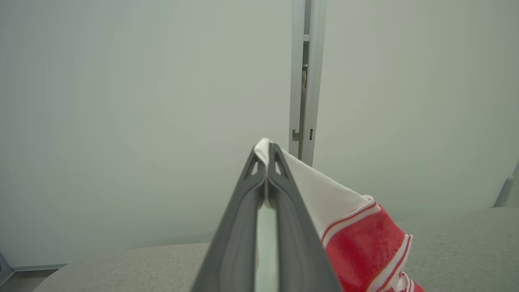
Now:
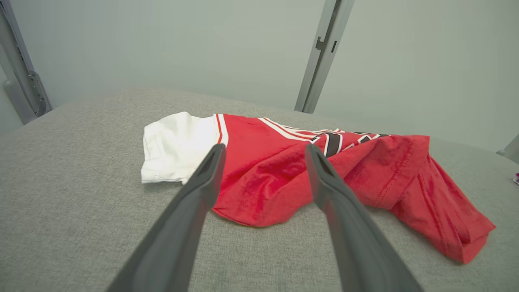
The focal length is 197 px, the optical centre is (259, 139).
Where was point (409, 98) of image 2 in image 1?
[402, 160]
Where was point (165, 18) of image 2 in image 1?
[125, 147]
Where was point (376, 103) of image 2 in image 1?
[372, 174]
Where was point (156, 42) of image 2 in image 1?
[119, 172]
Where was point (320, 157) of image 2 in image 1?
moved
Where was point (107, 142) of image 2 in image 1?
out of view
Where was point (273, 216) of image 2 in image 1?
out of view
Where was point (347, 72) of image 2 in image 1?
[332, 153]
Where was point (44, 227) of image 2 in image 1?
out of view
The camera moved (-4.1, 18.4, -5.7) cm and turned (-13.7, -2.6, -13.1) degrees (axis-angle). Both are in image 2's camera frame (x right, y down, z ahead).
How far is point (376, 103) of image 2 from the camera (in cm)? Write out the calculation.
Same point in image 1: (372, 174)
Lens distortion: small
Without the rotation = (372, 174) rotated by (13.7, 2.6, 13.1) degrees = (375, 153)
Parallax in y = 153 - 103 = 50 px
Pixels from centre = 153 - 139 = 14 px
Depth = (focal length · move down - pixels from centre · move ahead) / parallax = (197 · 18.4 - 14 · (-5.7)) / 50 = (3624.8 - (-79.8)) / 50 = 3704.6 / 50 = 74.1 cm
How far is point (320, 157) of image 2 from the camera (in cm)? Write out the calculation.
Same point in image 1: it moved, so can't triangulate
Depth by eye ≈ 9.2 cm
